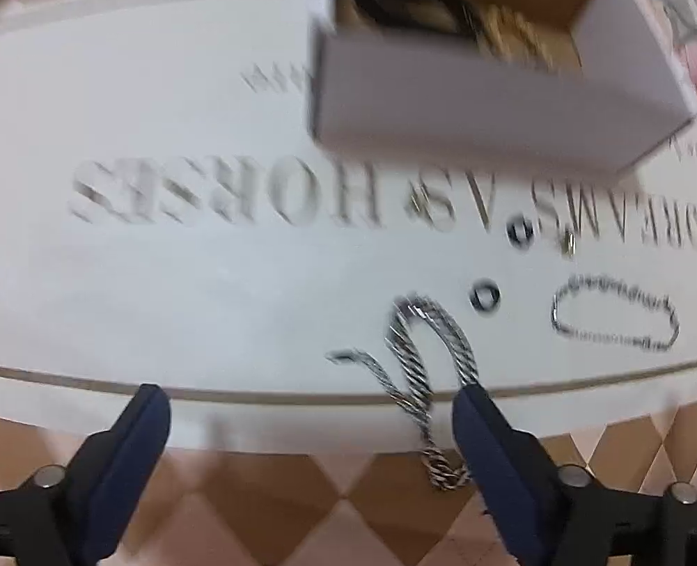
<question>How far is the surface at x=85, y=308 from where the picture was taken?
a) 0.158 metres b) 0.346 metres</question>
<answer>a) 0.158 metres</answer>
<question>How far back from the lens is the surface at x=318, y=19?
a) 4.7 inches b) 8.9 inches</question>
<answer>a) 4.7 inches</answer>
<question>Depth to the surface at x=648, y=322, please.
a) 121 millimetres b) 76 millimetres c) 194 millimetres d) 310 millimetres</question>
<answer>c) 194 millimetres</answer>
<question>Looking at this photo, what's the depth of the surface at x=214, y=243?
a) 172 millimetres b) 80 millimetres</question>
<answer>a) 172 millimetres</answer>
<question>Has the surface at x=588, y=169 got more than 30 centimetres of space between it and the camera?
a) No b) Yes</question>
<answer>a) No</answer>
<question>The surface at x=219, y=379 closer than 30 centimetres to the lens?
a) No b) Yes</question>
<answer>b) Yes</answer>
